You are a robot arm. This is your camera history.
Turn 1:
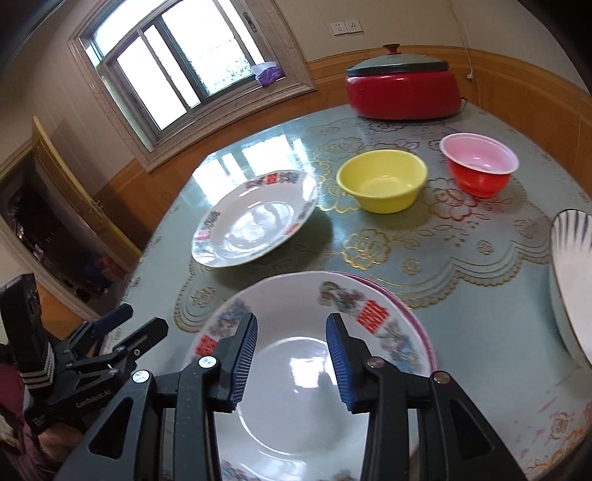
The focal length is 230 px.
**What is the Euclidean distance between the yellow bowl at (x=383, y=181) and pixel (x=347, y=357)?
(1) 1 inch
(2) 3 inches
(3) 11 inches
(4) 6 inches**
3

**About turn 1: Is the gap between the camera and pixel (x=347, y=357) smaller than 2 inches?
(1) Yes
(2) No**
2

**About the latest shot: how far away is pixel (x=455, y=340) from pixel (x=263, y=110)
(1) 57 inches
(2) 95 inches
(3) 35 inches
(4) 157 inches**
1

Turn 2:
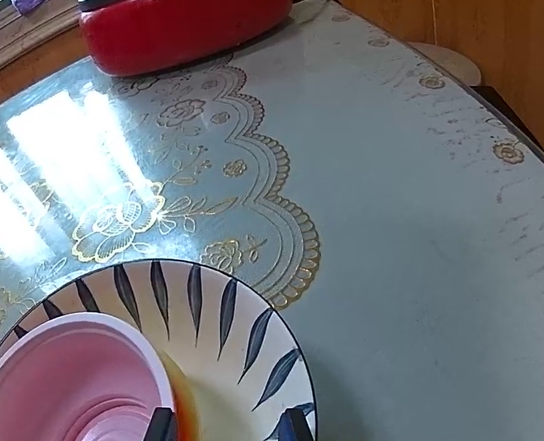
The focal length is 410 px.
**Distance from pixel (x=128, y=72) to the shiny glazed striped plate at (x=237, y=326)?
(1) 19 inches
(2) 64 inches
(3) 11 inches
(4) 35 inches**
1

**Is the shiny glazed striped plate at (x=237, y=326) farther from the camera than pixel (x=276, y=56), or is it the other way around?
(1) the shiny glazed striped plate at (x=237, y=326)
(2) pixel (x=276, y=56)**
2

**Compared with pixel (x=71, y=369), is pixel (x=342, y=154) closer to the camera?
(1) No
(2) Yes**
1

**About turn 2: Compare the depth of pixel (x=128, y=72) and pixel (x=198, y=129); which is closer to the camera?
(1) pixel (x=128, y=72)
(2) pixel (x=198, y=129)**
2

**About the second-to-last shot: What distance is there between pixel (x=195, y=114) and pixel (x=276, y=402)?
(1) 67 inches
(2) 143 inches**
1

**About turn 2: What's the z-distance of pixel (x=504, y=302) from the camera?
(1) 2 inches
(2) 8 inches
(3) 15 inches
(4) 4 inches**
2

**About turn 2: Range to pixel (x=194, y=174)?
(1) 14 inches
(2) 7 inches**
1

